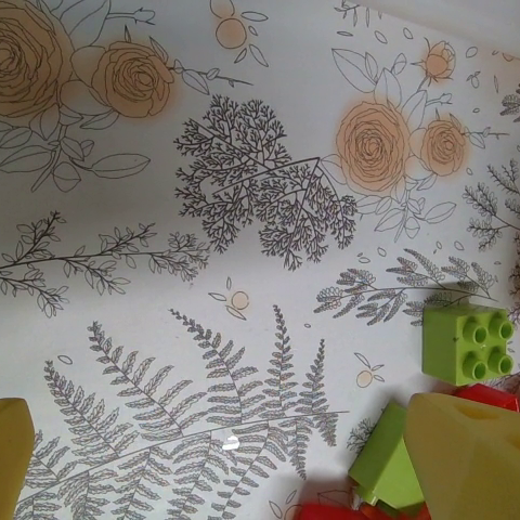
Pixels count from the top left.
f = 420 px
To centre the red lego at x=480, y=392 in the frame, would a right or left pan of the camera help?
Right.
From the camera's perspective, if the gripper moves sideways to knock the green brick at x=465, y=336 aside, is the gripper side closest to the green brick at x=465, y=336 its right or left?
Right.
